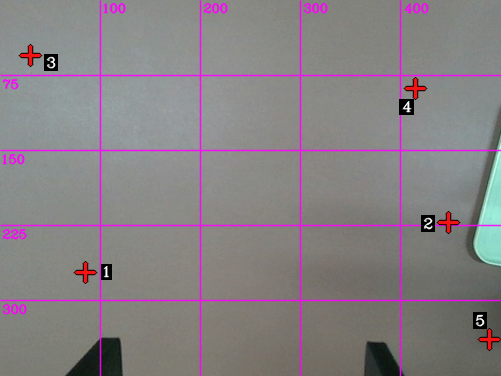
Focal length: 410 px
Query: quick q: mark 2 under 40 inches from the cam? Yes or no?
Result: yes
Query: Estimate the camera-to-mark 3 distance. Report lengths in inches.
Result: 24.3 inches
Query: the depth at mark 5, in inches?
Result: 25.2 inches
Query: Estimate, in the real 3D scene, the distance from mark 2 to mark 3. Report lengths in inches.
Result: 26.5 inches
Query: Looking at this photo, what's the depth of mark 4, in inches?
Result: 24.3 inches
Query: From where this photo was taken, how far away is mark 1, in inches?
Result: 25.1 inches
